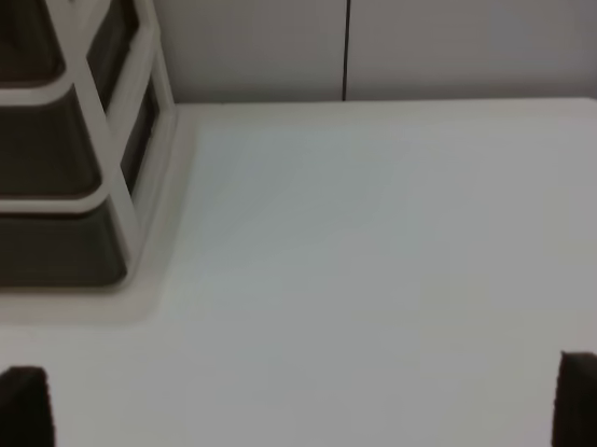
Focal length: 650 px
**Question:** I want to know how far the surface at <228, 264> is from the camera. [cm] Digits only.
**Answer:** 52.3

**Question:** For this image, determine the depth of the surface at <519, 13>. [cm] Digits only.
**Answer:** 61.2

**Question:** Which is nearer to us in this shot, the surface at <500, 221> or the surface at <511, 92>?
**Answer:** surface at <500, 221>

